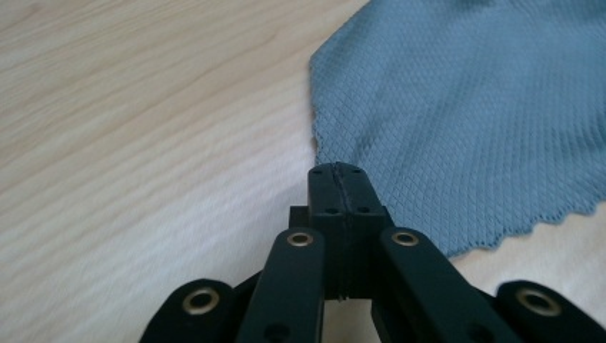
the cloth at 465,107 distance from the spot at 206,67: 117 millimeters
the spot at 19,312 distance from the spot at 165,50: 120 millimeters
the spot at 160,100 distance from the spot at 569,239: 169 millimeters
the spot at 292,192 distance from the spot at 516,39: 136 millimeters
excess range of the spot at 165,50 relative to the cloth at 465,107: 25 millimeters
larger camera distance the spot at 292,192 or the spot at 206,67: the spot at 206,67
